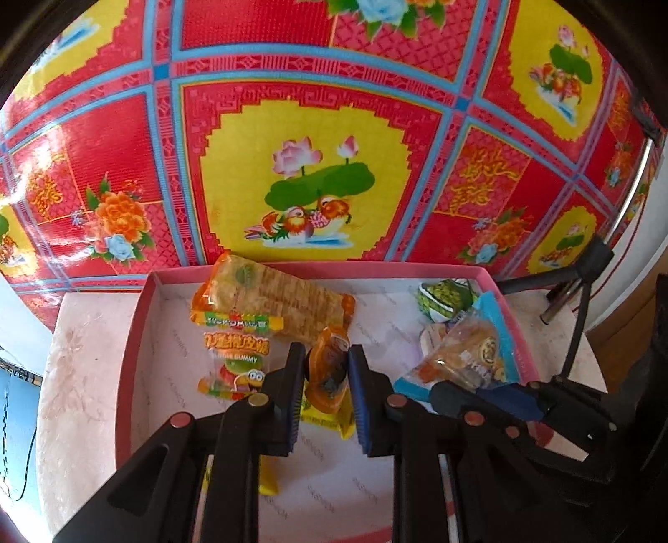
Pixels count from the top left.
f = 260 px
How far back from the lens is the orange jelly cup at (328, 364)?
Approx. 11 centimetres

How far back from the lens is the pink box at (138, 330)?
Approx. 13 centimetres

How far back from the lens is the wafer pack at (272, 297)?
Approx. 15 centimetres

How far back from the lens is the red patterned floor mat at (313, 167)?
Approx. 12 centimetres

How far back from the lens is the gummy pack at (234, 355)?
Approx. 13 centimetres

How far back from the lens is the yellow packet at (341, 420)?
Approx. 13 centimetres

